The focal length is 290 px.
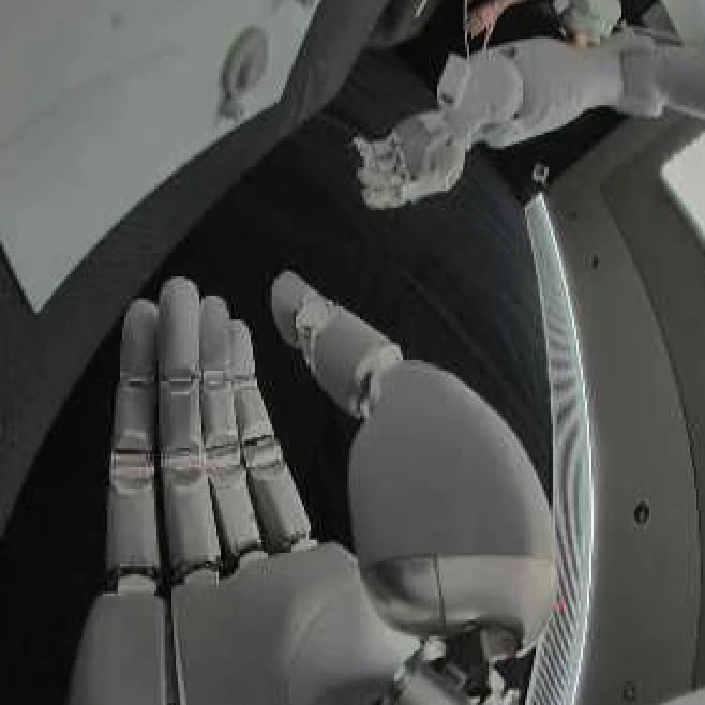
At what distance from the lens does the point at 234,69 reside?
199mm

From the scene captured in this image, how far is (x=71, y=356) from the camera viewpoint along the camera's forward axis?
18.2 cm

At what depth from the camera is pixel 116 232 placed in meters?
0.18

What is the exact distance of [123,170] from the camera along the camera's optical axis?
15.1cm

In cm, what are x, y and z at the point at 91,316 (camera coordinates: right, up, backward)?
(-23.8, 3.2, -19.3)

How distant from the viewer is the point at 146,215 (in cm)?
21.7

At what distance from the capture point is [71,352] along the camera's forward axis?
0.591ft

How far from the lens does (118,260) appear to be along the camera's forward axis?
0.20 metres

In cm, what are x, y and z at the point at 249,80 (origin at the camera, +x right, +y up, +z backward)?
(-9.1, 21.2, -21.9)

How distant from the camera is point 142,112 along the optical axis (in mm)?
138

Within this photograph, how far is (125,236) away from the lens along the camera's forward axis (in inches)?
7.79
